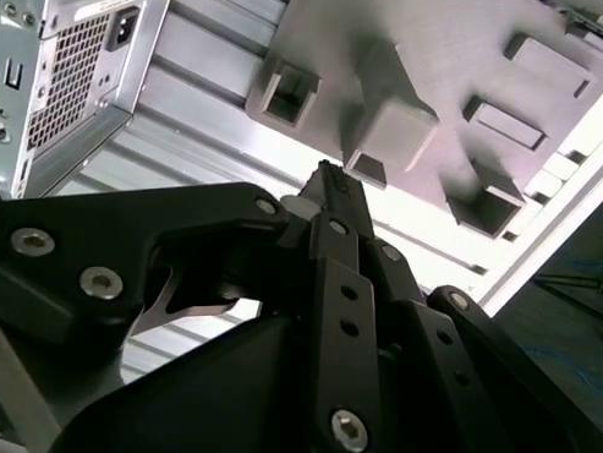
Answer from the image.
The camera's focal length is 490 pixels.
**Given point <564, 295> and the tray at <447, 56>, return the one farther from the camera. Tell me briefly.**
Given point <564, 295> and the tray at <447, 56>, the farther one from the lens is point <564, 295>.

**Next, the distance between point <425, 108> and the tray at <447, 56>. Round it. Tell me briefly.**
The tray at <447, 56> lies at a distance from point <425, 108> of about 14 cm.

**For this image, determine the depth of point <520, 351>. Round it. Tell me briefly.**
The distance between the lens and point <520, 351> is 11 cm.

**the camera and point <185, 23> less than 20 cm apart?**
No.

